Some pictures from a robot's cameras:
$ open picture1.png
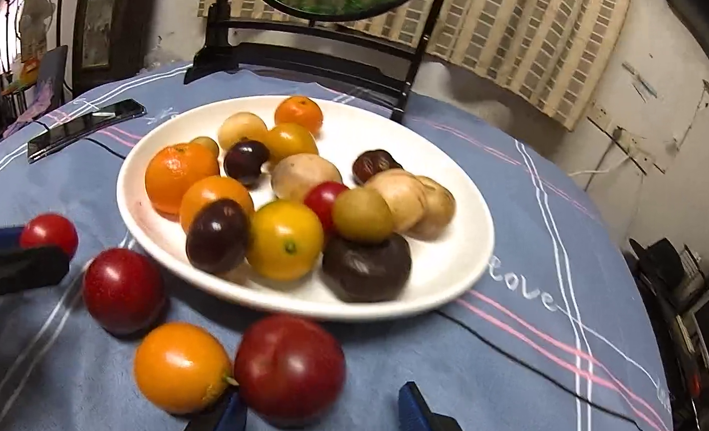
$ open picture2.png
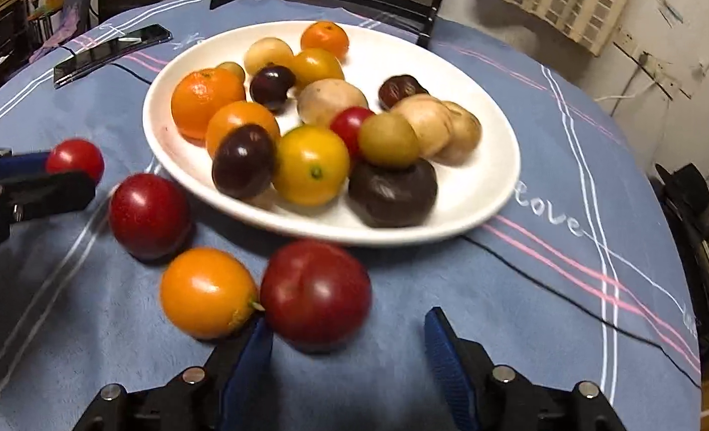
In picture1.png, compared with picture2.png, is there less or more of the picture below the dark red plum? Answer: less
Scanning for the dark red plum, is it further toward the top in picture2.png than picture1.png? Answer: yes
